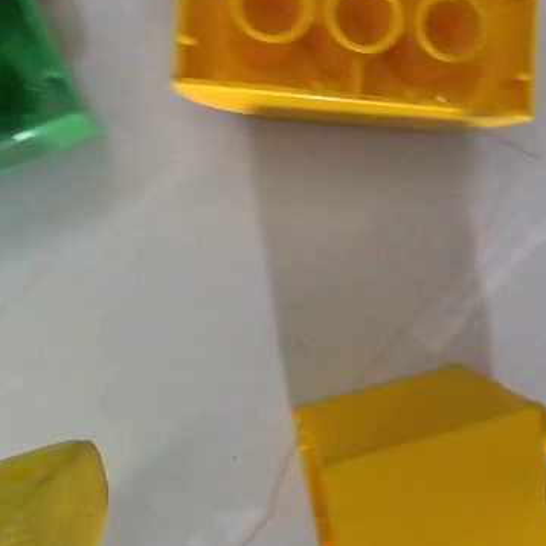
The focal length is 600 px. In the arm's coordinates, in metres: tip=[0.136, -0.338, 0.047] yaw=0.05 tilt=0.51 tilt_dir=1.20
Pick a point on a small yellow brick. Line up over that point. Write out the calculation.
Small yellow brick: at (430, 493)
Where the gripper would land: (326, 470)
Gap right in the image ≈ 0.017 m
Gap up in the image ≈ -0.004 m
Image right, in the arm's axes = (cos(yaw), sin(yaw)) = (cos(0.05), sin(0.05)) = (0.999, 0.050)
Image up, in the arm's axes = (-sin(yaw), cos(yaw)) = (-0.050, 0.999)
Move = gap right × image right + gap up × image up = 0.017 × (0.999, 0.050) + (-0.004) × (-0.050, 0.999) = (0.017, -0.003) m
New position = tip + move = (0.136, -0.338) + (0.017, -0.003) = (0.153, -0.341) m
Length of the move = √(0.017² + (-0.003)²) = 0.017 m
Lined up already (within 0.02 m)? 0.017 < 0.02, so yes
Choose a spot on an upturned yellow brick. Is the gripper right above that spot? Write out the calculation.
Upturned yellow brick: at (354, 28)
Where the gripper would land: (326, 470)
Gap right in the image ≈ 0.009 m
Gap up in the image ≈ 0.075 m
Image right, in the arm's axes = (cos(yaw), sin(yaw)) = (cos(0.05), sin(0.05)) = (0.999, 0.050)
Image up, in the arm's axes = (-sin(yaw), cos(yaw)) = (-0.050, 0.999)
Move = gap right × image right + gap up × image up = 0.009 × (0.999, 0.050) + 0.075 × (-0.050, 0.999) = (0.005, 0.075) m
New position = tip + move = (0.136, -0.338) + (0.005, 0.075) = (0.141, -0.263) m
Length of the move = √(0.005² + 0.075²) = 0.075 m
Lined up (within 0.02 m)? 0.075 ≥ 0.02, so no
